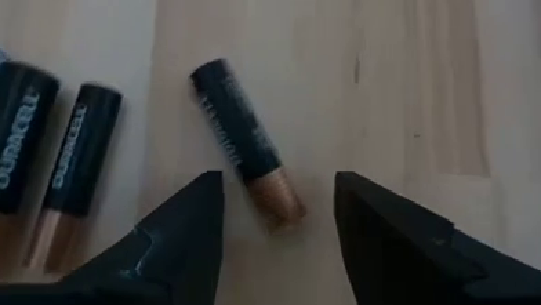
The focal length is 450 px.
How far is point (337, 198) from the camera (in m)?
0.102
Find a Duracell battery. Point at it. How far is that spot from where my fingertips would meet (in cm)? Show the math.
Where the fingertips would meet: at (276, 190), depth ≈ 10.9 cm
Duracell battery: at (243, 137), depth ≈ 10.8 cm
Forward = object depth - fingertip depth = 10.8 - 10.9 = -0.1 cm
Right of the fingertips ≈ -0.8 cm
Down from the fingertips ≈ -1.3 cm
Straight-line distance = sqrt(forward^2 + right^2 + down^2) = sqrt((-0.1)^2 + (-0.8)^2 + (-1.3)^2) = 1.5 cm
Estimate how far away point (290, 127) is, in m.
0.117
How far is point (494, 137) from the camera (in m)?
0.123
